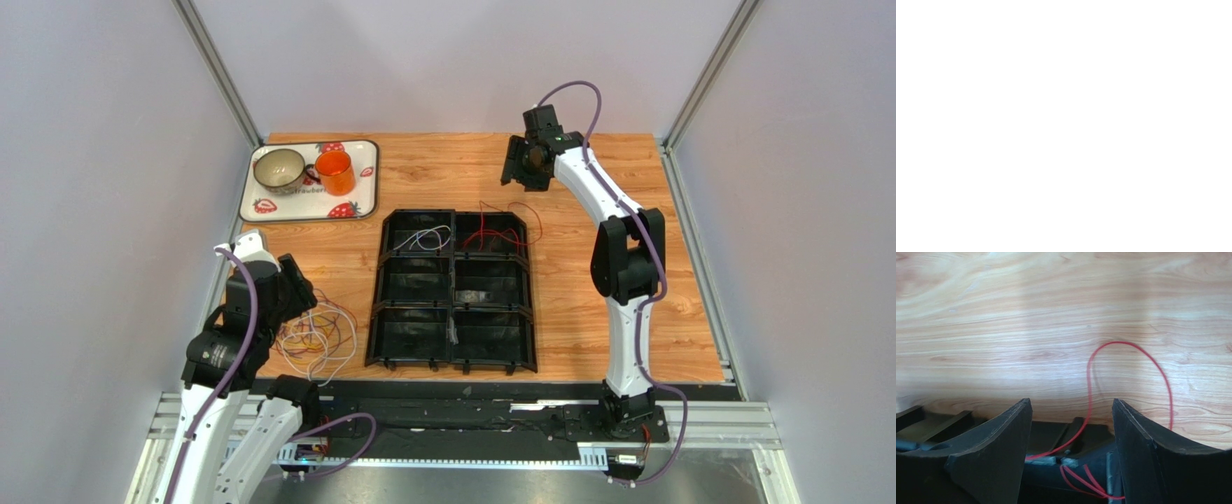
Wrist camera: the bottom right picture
nearest to cam (the light wood-grain table at 1009,315|the black plastic compartment tray at 914,421): The light wood-grain table
range point 933,363 to the black plastic compartment tray at 914,421: 8 cm
nearer to lens (point 1207,312 / point 933,363): Point 1207,312
